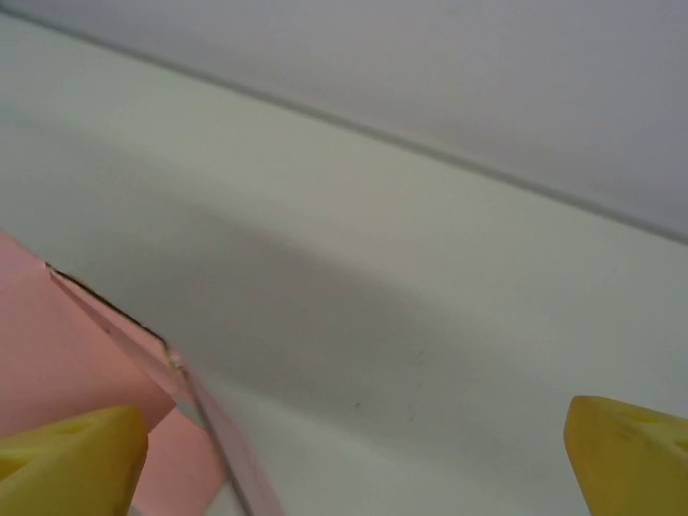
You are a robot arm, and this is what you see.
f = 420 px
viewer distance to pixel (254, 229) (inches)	16.7
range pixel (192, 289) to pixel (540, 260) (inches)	13.9
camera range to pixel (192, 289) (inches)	14.8
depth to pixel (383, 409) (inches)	13.2
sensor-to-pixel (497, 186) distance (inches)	20.1
